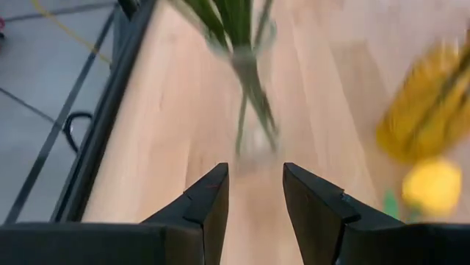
What's the left-right separation from the fingertips to the yellow vase at (424, 124)? A rough figure will do. Say it as you would aloud.

right by fourteen centimetres

Estimate the distance from the camera to the yellow vase at (424, 124). A rough figure will do. Say it as you would aloud.

nineteen centimetres

